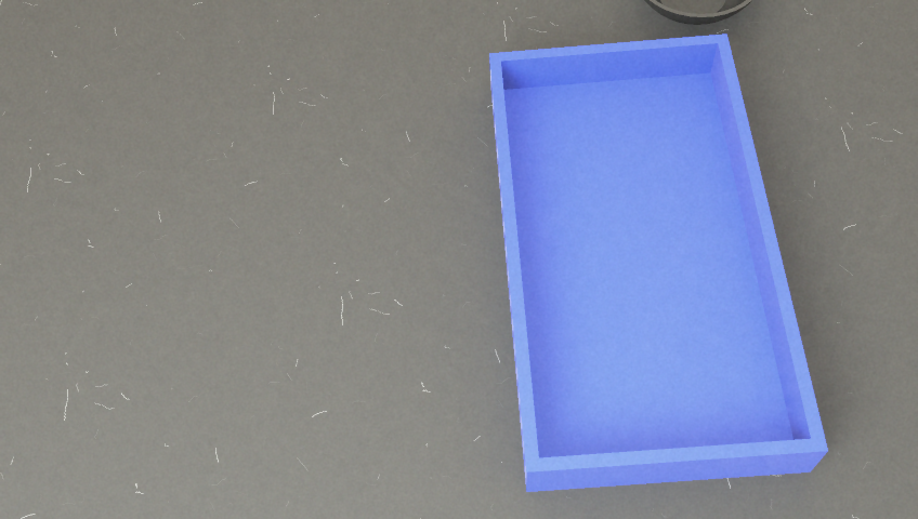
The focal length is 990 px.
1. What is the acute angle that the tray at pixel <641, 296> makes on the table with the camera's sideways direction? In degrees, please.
87°.
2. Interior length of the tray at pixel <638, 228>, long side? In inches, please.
10.8 inches.
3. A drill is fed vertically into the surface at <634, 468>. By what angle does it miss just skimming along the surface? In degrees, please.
2°.
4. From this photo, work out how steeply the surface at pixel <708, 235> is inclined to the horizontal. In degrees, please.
0°.
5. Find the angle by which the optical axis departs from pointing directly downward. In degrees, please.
29°.
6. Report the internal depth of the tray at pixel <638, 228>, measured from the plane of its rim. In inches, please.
1.2 inches.
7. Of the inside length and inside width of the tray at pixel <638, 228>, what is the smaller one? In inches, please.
5.7 inches.
